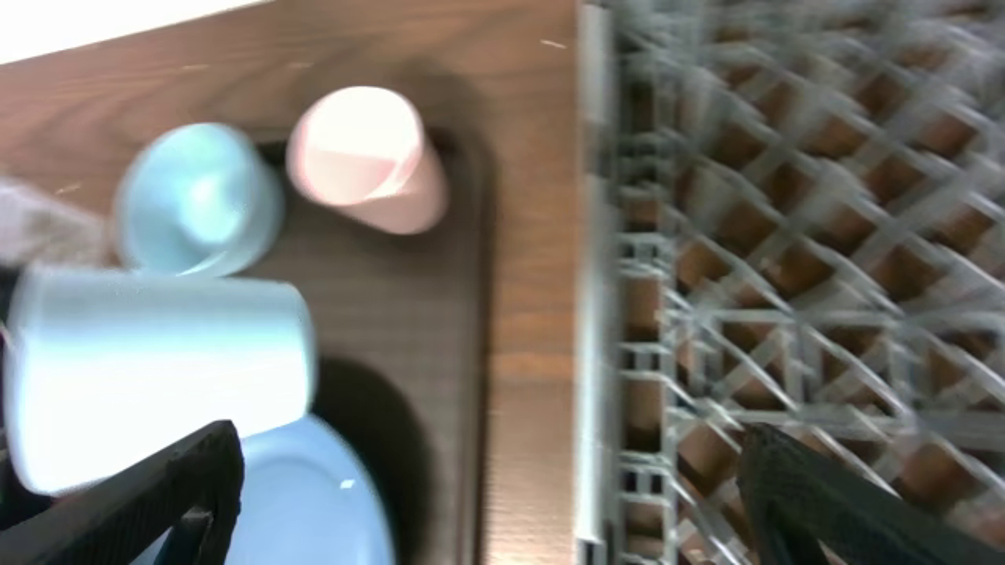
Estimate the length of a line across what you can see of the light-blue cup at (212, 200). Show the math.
True size ~ 12.1 cm
Opposite edges: (116, 200), (281, 200)
Size in pixels = 281 - 116 = 165 px
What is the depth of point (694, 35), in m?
0.331
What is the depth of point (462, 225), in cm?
35.6
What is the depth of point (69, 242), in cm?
41.2
